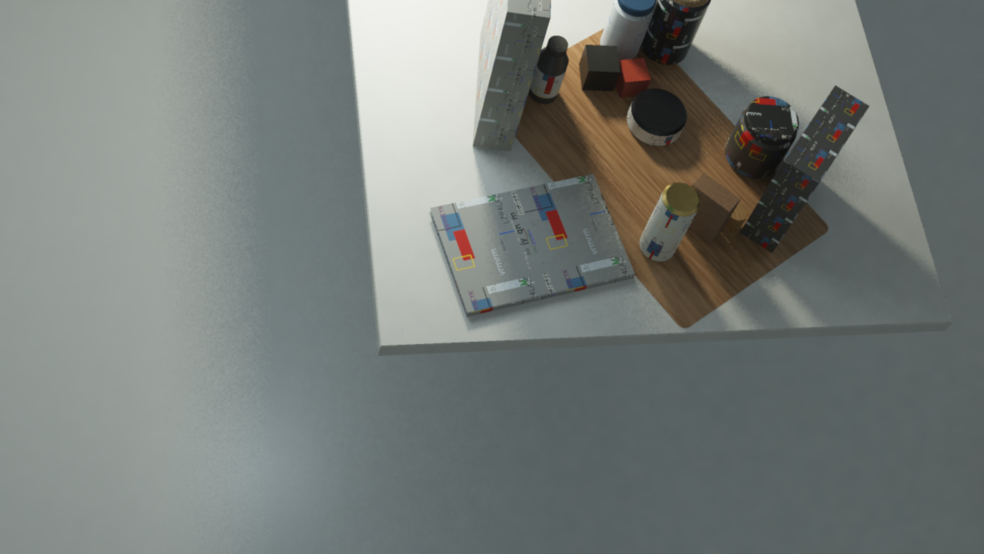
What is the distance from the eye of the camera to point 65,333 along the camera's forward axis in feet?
8.568

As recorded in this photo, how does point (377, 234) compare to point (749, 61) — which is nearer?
point (377, 234)

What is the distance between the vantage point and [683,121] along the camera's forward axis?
81.39 inches

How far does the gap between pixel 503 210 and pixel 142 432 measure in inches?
37.04

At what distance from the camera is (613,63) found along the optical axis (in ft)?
6.829

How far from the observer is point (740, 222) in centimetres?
199.5

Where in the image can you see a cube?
(599, 68)

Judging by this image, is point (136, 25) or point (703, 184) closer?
point (703, 184)

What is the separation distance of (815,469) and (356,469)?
0.884m

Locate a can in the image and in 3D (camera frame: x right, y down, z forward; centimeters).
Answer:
(669, 221), at (23.9, -7.4, 189.1)

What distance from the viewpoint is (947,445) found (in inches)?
109.69

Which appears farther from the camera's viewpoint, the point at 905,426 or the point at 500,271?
the point at 905,426

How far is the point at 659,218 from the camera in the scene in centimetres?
190.3

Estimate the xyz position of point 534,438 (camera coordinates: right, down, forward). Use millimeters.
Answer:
(81, 306, 2656)

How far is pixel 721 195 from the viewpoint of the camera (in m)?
1.943

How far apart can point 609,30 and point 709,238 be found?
1.167ft

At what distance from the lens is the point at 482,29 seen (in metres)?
2.100

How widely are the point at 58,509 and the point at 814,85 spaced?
1.464 metres

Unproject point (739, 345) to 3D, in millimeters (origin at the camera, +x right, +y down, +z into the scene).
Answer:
(497, 137, 2822)
